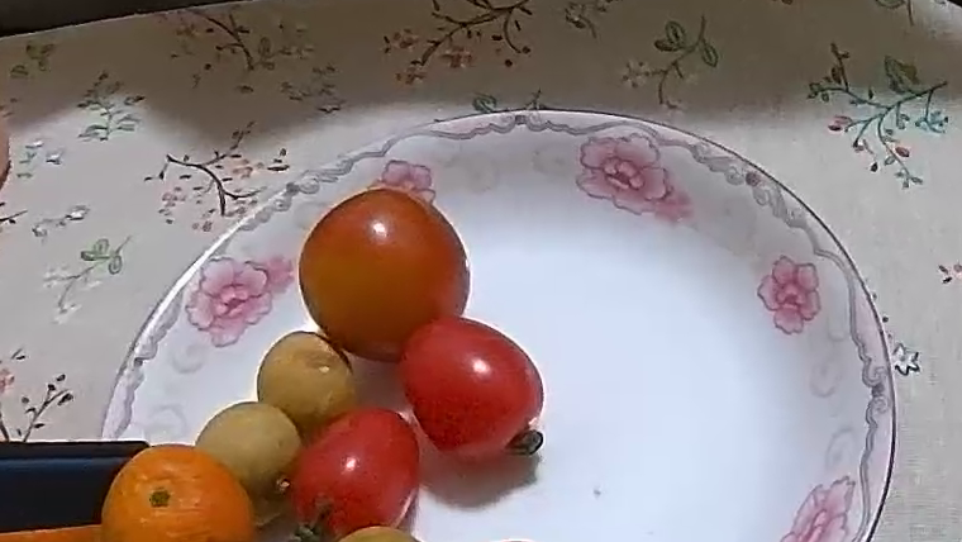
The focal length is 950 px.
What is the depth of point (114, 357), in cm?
27.4
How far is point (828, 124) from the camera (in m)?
0.283
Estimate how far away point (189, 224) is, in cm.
30.8
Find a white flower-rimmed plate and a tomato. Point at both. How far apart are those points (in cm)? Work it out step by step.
White flower-rimmed plate: at (701, 332), depth ~ 23.1 cm
Tomato: at (385, 264), depth ~ 22.0 cm
Gap in the image plane ~ 7.8 cm
Depth gap = 23.1 - 22.0 = 1.1 cm
Straight-line distance = sqrt(gap in the image plane**2 + depth gap**2) = sqrt(7.8**2 + 1.1**2) = 7.9 cm
